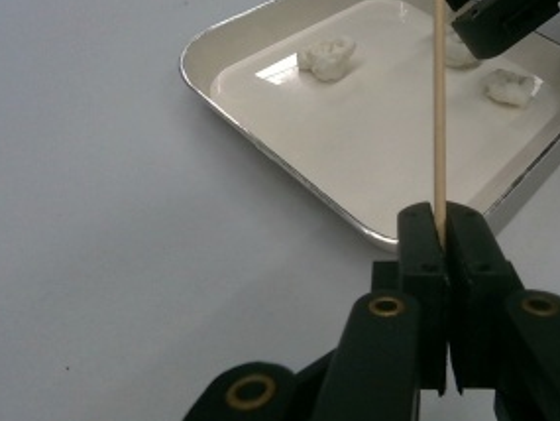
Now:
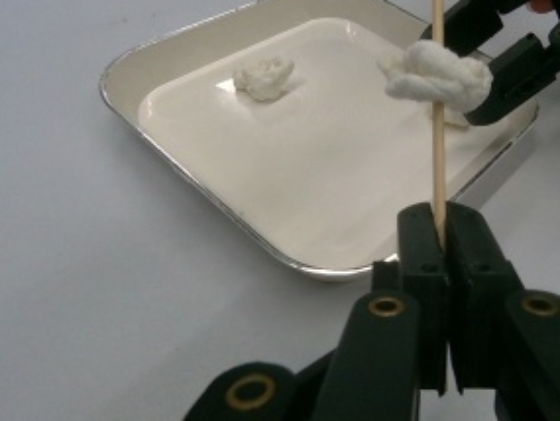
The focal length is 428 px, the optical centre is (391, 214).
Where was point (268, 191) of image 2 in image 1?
[339, 167]
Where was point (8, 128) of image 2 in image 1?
[94, 107]
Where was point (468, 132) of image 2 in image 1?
[524, 111]
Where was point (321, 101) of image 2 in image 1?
[381, 81]
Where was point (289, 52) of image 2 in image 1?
[347, 32]
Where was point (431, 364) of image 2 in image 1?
on the gripper
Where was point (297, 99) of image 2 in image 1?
[358, 79]
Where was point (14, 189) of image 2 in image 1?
[106, 164]
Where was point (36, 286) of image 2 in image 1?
[137, 253]
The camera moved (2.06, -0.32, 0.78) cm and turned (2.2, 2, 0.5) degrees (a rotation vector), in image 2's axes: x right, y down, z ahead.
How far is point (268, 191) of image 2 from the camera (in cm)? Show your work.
Same point in image 1: (339, 167)
Lens distortion: small
Corrected for the turn = (339, 167) rotated by (-2.2, -2, -0.5) degrees = (324, 184)
Shift in x = 324 - 268 = 56 px
Pixels from centre = 324 - 391 = -67 px
Depth = (focal length * move right - pixels from centre * move ahead) / shift = (428 * 2.06 - (-67) * 0.78) / 56 = (881.68 - (-52.26)) / 56 = 933.94 / 56 = 16.7 cm
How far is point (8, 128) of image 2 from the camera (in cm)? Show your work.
Same point in image 1: (94, 107)
Lens distortion: small
Corrected for the turn = (94, 107) rotated by (-2.2, -2, -0.5) degrees = (73, 125)
Shift in x = 73 - 8 = 65 px
Pixels from centre = 73 - 391 = -318 px
Depth = (focal length * move right - pixels from centre * move ahead) / shift = (428 * 2.06 - (-318) * 0.78) / 65 = (881.68 - (-248.04)) / 65 = 1129.72 / 65 = 17.4 cm
